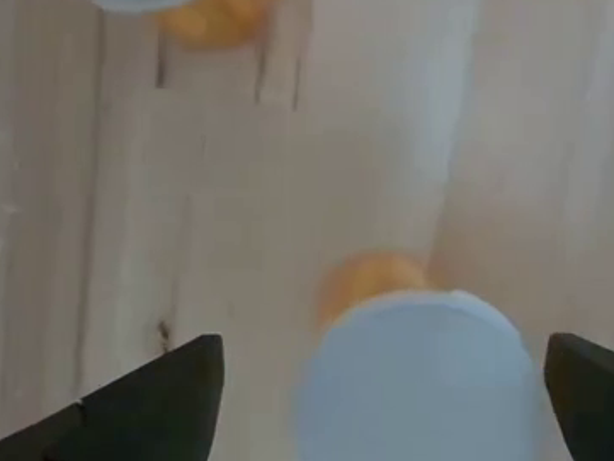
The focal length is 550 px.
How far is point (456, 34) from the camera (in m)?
0.147
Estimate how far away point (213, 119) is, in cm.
15.0
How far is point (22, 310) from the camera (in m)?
0.159
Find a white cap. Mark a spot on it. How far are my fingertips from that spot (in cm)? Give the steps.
Where the fingertips would meet: pixel (385, 354), depth ≈ 10.9 cm
White cap: pixel (420, 407), depth ≈ 9.6 cm
Ahead = object depth − fingertip depth = 9.6 − 10.9 = -1.3 cm
Right of the fingertips ≈ 0.5 cm
Down from the fingertips ≈ 0.7 cm
Straight-line distance = √(ahead² + right² + down²) = √((-1.3)² + 0.5² + 0.7²) = 1.6 cm
